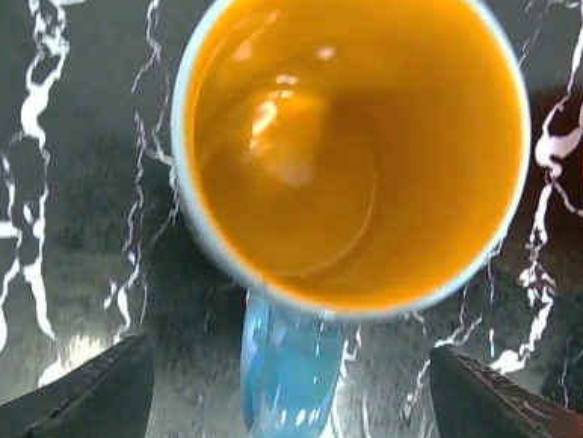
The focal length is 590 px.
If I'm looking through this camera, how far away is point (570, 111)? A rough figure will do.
approx. 271mm
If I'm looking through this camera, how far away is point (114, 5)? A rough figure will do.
approx. 240mm
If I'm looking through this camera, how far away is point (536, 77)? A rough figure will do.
approx. 269mm
